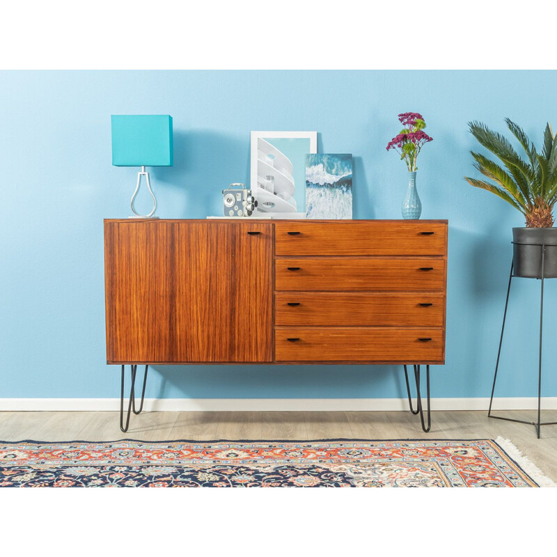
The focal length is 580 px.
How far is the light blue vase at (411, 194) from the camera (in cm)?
300.0
